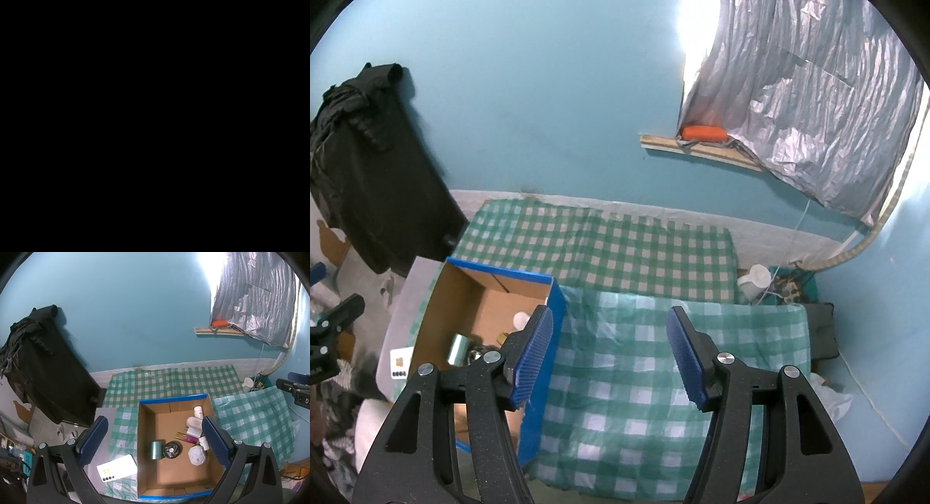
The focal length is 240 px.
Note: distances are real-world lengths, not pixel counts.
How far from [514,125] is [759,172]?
0.853 m

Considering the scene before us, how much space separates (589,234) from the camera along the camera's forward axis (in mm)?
905

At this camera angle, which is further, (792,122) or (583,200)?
(583,200)

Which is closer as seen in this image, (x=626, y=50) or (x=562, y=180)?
(x=626, y=50)

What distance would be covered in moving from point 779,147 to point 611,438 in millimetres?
870

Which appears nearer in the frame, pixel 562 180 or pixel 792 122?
pixel 792 122

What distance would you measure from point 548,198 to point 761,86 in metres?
0.923

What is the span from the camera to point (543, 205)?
1.000 metres

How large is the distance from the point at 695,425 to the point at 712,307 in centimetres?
22.2

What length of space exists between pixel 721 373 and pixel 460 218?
1471 millimetres

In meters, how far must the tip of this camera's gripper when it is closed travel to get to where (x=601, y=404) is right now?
0.298

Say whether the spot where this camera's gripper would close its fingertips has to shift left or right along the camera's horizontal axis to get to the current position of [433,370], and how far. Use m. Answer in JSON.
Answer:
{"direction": "left", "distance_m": 0.065}

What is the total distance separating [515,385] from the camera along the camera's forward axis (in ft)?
0.224

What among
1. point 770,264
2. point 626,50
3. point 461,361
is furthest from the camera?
point 770,264

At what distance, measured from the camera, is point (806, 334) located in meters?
0.356

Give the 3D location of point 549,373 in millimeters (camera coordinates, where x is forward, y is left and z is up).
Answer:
(354, 100, -204)

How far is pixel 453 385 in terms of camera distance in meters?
0.062

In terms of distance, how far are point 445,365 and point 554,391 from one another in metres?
0.228

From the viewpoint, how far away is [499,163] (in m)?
0.862

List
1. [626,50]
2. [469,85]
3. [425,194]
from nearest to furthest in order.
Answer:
[626,50]
[469,85]
[425,194]

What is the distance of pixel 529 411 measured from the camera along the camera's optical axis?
255mm

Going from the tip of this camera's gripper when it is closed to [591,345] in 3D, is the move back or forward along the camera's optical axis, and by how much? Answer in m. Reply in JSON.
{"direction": "forward", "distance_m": 0.262}

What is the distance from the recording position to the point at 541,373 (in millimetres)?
315

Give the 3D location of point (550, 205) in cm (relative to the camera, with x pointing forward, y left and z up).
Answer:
(100.1, 25.6, 19.7)

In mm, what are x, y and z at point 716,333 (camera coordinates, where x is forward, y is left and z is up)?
(392, -197, -152)

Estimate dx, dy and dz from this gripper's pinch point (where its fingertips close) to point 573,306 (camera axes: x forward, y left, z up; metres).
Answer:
(0.301, 0.068, -0.067)

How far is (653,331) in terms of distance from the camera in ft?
1.321
